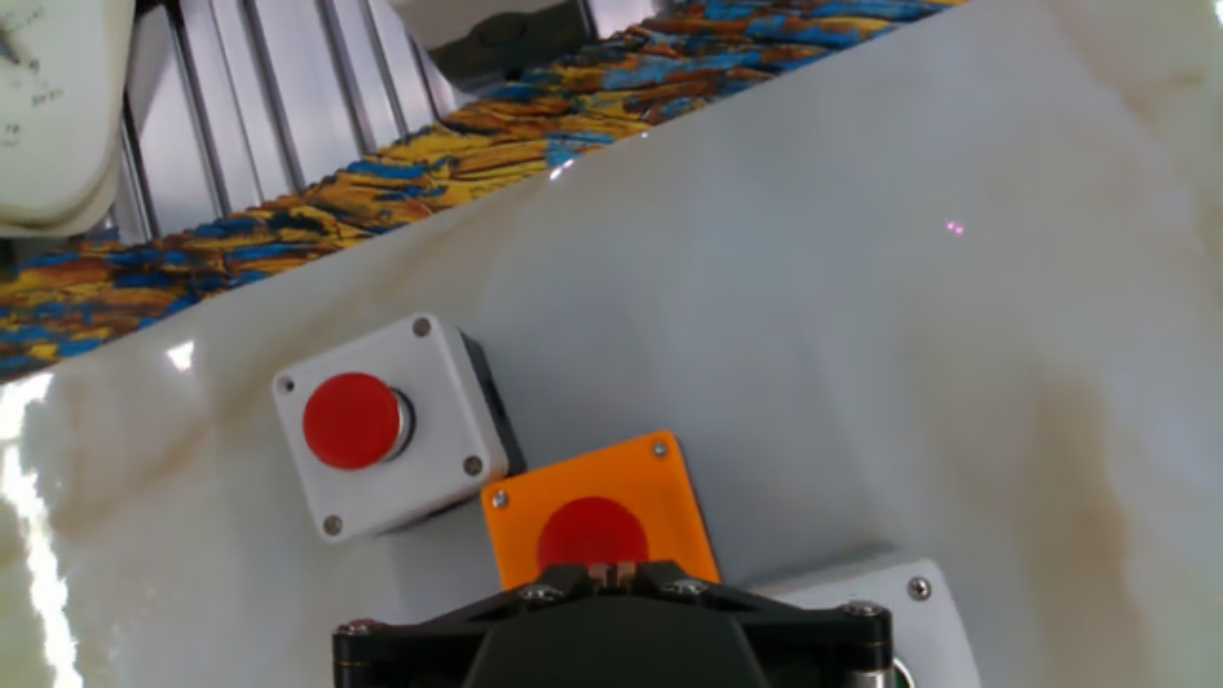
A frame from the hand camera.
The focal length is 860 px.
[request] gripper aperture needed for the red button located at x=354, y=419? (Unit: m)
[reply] Probably around 0.04 m.
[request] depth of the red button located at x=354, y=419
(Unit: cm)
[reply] Roughly 31 cm from the viewpoint.
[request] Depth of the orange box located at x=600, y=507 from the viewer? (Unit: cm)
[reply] That's 31 cm.
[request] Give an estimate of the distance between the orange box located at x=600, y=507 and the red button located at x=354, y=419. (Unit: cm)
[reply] approx 9 cm
